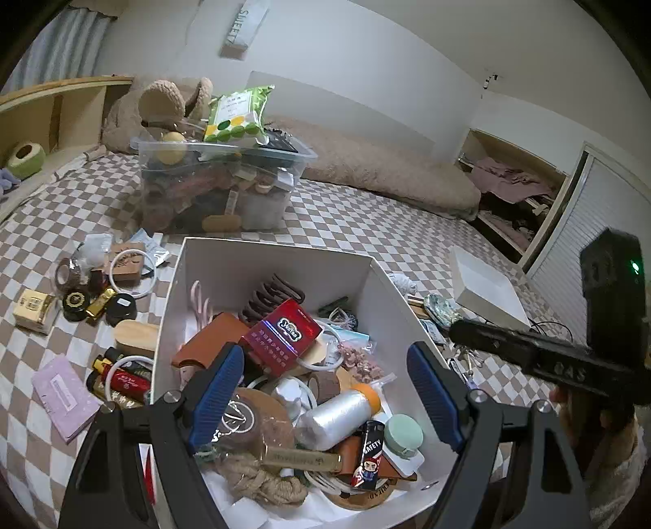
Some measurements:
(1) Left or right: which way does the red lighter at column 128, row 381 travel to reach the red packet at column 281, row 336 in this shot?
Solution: Right
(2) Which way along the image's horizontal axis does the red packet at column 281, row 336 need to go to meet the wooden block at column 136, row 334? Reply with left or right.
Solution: Left
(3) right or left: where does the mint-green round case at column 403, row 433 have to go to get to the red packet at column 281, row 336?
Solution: Left
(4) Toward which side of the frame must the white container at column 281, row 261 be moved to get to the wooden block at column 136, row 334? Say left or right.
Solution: Left
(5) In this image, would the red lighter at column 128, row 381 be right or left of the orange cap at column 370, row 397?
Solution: Left
